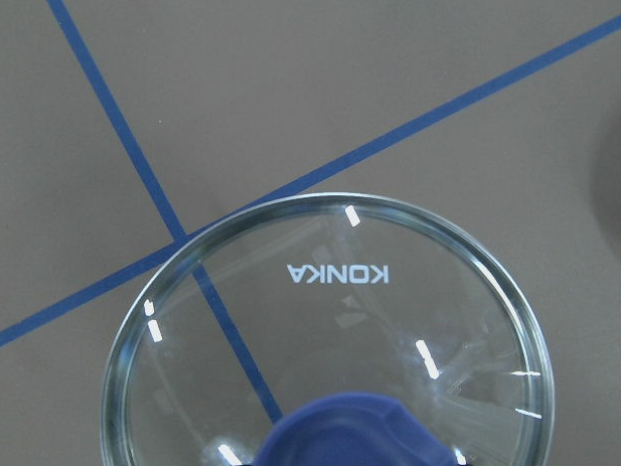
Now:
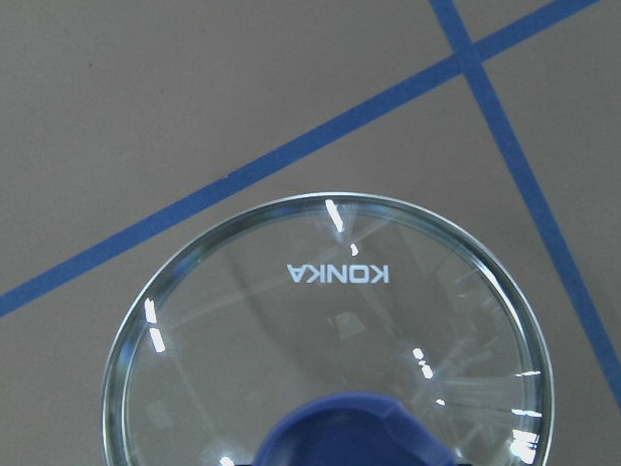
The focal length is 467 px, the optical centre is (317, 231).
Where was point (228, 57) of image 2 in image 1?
[23, 244]
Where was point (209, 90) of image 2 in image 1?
[10, 264]
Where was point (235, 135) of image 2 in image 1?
[26, 294]
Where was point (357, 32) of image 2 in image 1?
[110, 228]
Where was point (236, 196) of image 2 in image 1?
[27, 335]
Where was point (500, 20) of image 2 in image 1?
[204, 221]
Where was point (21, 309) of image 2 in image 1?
out of view
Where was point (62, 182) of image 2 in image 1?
out of view
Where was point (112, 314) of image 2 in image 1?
out of view
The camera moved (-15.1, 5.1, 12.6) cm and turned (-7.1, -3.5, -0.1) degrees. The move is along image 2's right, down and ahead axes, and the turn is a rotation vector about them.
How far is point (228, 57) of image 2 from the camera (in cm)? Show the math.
In image 1: (23, 244)
Lens distortion: small
Without the rotation = (23, 244) rotated by (7.1, 3.5, 0.1) degrees = (60, 186)
Shift in x = 60 - 228 = -168 px
Pixels from centre = 60 - 317 = -257 px
Depth = (focal length * move right - pixels from centre * move ahead) / shift = (467 * (-15.1) - (-257) * 12.6) / (-168) = (-7051.7 - (-3238.2)) / (-168) = -3813.5 / (-168) = 22.7 cm
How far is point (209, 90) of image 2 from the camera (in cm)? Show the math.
In image 1: (10, 264)
Lens distortion: small
Without the rotation = (10, 264) rotated by (7.1, 3.5, 0.1) degrees = (50, 205)
Shift in x = 50 - 209 = -159 px
Pixels from centre = 50 - 317 = -267 px
Depth = (focal length * move right - pixels from centre * move ahead) / shift = (467 * (-15.1) - (-267) * 12.6) / (-159) = (-7051.7 - (-3364.2)) / (-159) = -3687.5 / (-159) = 23.2 cm
